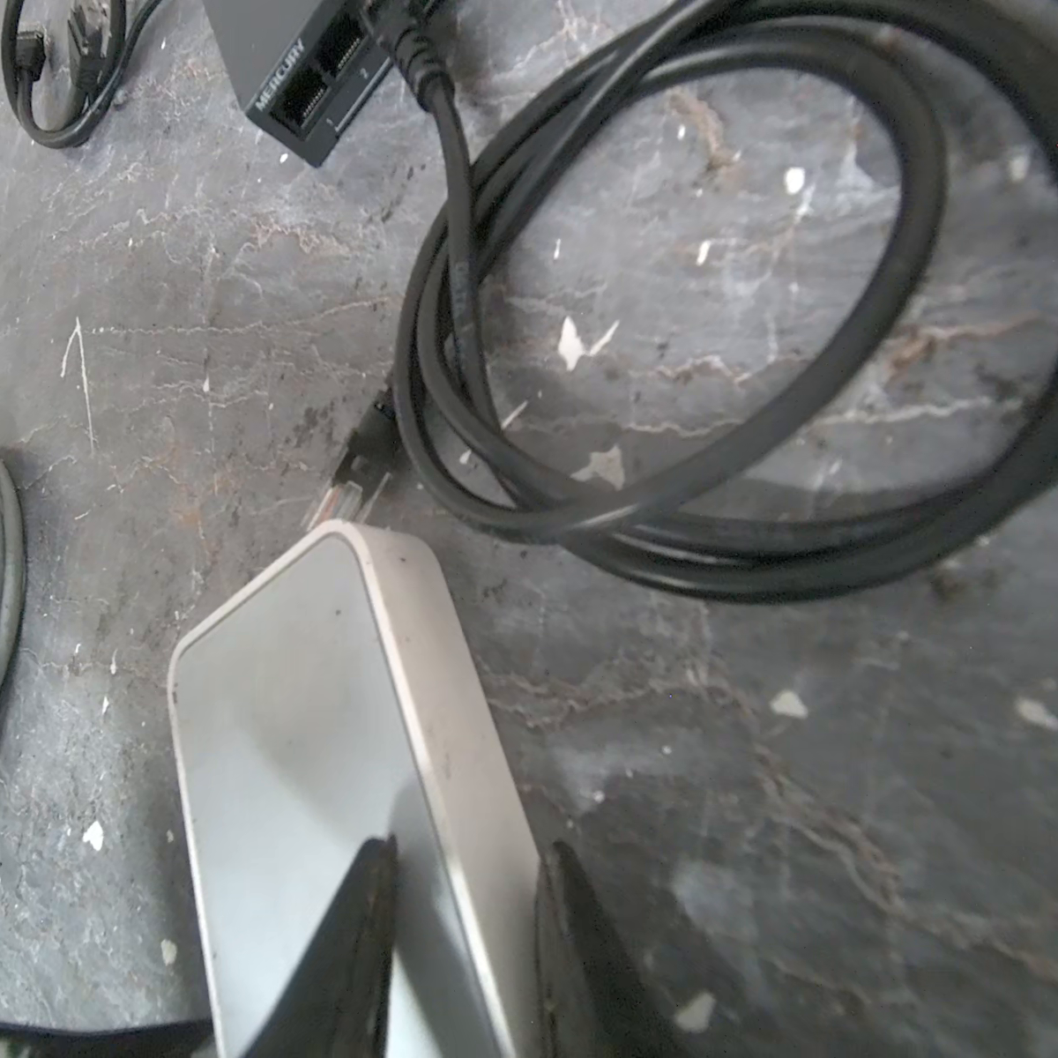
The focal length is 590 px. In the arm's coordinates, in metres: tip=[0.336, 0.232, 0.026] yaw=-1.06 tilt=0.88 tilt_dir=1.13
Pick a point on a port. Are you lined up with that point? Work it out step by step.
Port: pixel (342, 41)
Spot straight below the gripper: (463, 868)
Offset right in the picture: about -0.035 m
Offset up in the picture: about 0.172 m
Picture right, in the arm's axes = (cos(yaw), sin(yaw)) = (cos(-1.06), sin(-1.06)) = (0.489, -0.872)
Picture up, in the arm's axes = (-sin(yaw), cos(yaw)) = (0.872, 0.489)
Move = offset right * picture right + offset up * picture up = -0.035 * (0.489, -0.872) + 0.172 * (0.872, 0.489) = (0.133, 0.115) m
New position = tip + move = (0.336, 0.232) + (0.133, 0.115) = (0.469, 0.347) m
Length of the move = sqrt(0.133^2 + 0.115^2) = 0.176 m
Lined up (within 0.02 m)? 0.176 >= 0.02, so no
